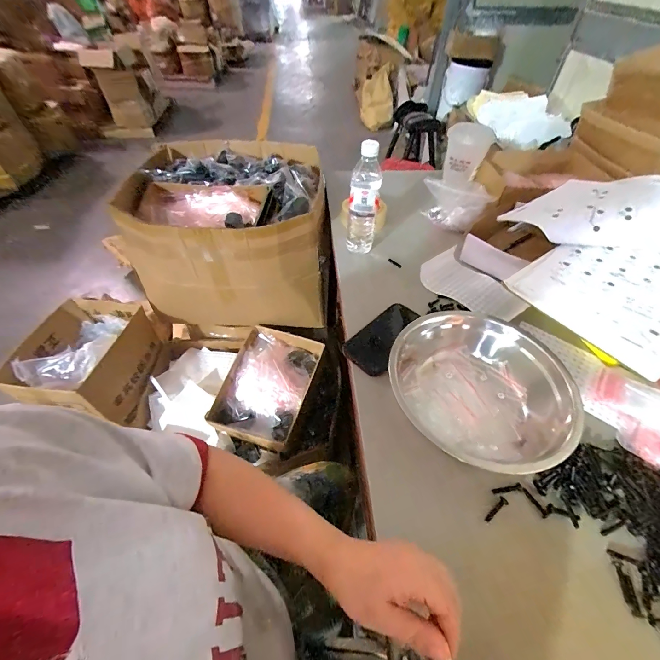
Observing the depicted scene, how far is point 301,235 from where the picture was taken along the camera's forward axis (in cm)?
73.1

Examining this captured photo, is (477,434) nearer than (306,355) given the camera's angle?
Yes

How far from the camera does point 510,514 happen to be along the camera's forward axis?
0.398 m

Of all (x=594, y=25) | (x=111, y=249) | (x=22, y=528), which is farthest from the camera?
(x=111, y=249)

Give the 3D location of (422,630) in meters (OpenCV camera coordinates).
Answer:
(0.074, 0.241, 0.259)

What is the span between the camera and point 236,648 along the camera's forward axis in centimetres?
27.2

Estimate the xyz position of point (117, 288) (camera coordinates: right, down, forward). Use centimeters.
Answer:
(-128.5, -24.9, 194.7)

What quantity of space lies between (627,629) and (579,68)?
180.5cm

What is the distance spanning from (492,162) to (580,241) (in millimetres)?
446

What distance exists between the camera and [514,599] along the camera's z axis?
360 millimetres

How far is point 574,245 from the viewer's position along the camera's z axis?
56.8 cm

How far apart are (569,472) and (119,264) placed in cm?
231.5

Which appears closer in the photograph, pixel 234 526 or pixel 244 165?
pixel 234 526

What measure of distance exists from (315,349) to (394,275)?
0.392m

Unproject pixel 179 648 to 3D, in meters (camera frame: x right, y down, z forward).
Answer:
(-0.107, 0.226, 0.229)

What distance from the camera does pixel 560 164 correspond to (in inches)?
35.83

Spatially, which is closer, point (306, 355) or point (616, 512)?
point (616, 512)

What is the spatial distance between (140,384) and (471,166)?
111.7 cm

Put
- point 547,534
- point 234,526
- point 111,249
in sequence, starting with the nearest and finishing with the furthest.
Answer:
point 234,526 < point 547,534 < point 111,249

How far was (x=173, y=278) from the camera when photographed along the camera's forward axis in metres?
0.873

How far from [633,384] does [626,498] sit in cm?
18.6

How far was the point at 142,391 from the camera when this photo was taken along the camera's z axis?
38.11 inches

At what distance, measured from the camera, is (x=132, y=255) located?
849 millimetres
